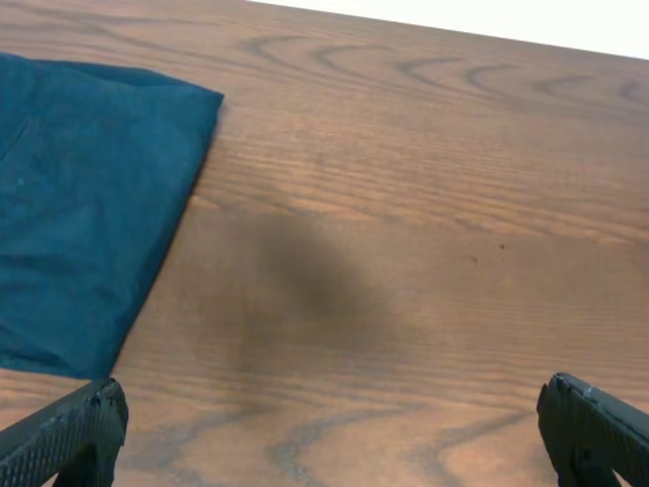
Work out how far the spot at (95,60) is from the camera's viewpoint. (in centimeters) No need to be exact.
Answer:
I'd estimate 50 centimeters.
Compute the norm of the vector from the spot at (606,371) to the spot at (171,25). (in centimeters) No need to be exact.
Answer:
I get 62 centimeters.
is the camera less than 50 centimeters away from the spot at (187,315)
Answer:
Yes
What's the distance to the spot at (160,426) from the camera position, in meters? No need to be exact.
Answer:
Its depth is about 0.32 meters.
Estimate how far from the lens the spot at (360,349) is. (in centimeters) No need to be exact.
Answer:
Estimated at 37 centimeters.
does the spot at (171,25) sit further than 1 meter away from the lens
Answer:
No
